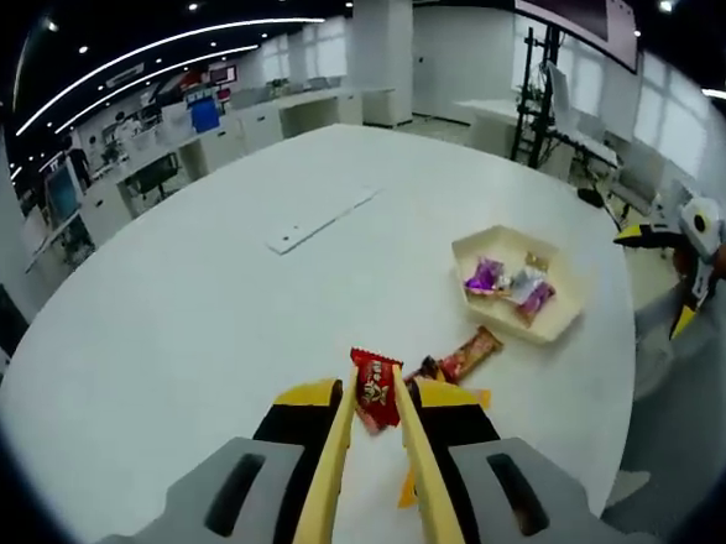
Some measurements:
1. How far do you reckon the cream hexagonal tray seen at (564, 314) is from the red snack packet seen at (377, 408)? Use a full sentence.
As the crow flies, the cream hexagonal tray seen at (564, 314) to the red snack packet seen at (377, 408) is 0.320 metres.
2. Tell me how far into the scene the point at (247, 76) sits, measured from the camera. Use a full sentence.
The distance between the lens and the point at (247, 76) is 4.559 metres.
3. Is the cream hexagonal tray seen at (564, 314) at a shallower depth than the red snack packet seen at (377, 408)? True or false?
false
4. For the point at (461, 58) and the white table seen at (204, 310), which is farther from the camera? Use a full sentence.
Between the point at (461, 58) and the white table seen at (204, 310), the one lying at greater depth is the point at (461, 58).
5. The point at (570, 123): more than 0.3 metres from the lens or not? True or false?
true
6. In terms of depth, which comes first from the camera: the point at (405, 181) or the point at (589, 309)? Use a full sentence.
Looking at the point at (405, 181) and the point at (589, 309), the camera sits closer to the point at (589, 309).
